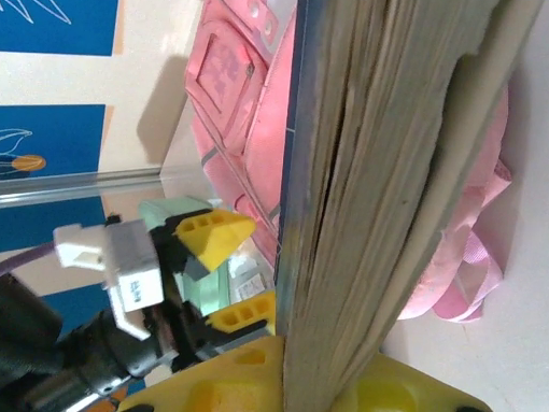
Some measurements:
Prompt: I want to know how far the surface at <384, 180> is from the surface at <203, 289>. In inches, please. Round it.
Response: Looks like 26 inches.

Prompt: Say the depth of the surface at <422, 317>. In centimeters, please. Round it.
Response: Somewhere near 36 centimeters.

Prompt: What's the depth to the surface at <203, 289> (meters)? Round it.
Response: Somewhere near 0.70 meters.

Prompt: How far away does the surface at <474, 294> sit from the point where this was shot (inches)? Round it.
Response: Around 12 inches.

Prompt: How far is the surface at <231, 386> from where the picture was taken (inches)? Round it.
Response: About 3 inches from the camera.

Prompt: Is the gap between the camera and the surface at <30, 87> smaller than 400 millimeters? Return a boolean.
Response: false

